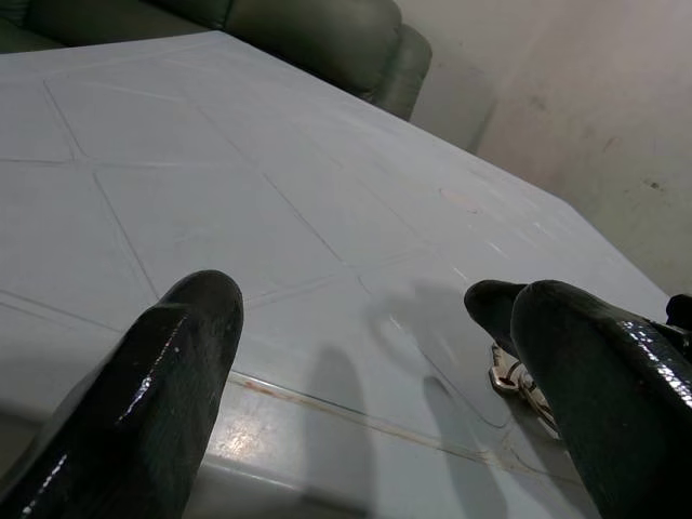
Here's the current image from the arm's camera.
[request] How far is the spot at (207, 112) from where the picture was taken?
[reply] 35.4 centimeters
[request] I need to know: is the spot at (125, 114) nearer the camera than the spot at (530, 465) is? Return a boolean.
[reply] False
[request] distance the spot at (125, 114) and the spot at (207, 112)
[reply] 8.4 centimeters
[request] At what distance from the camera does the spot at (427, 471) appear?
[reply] 15.2 centimeters
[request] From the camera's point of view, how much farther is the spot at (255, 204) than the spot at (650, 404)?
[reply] 19.6 centimeters
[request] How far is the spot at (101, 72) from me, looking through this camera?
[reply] 31.8 centimeters
